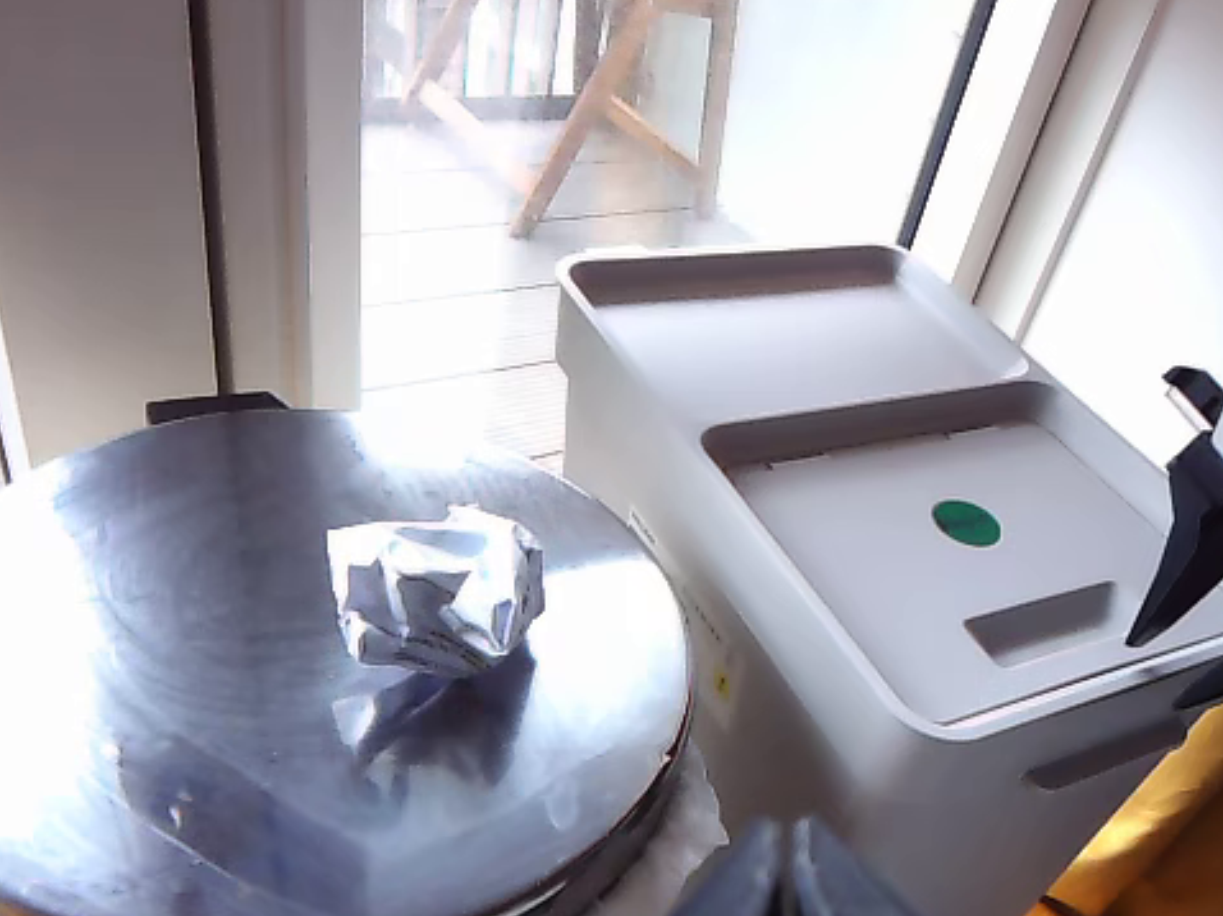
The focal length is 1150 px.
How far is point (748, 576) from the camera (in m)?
0.52
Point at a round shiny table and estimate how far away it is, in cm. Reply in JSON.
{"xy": [144, 748], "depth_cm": 37.9}
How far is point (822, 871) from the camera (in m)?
0.12
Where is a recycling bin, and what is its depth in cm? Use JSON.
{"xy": [807, 720], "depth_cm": 50.3}
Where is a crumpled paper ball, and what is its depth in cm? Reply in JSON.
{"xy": [436, 589], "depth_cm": 40.7}
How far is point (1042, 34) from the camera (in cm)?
104.3
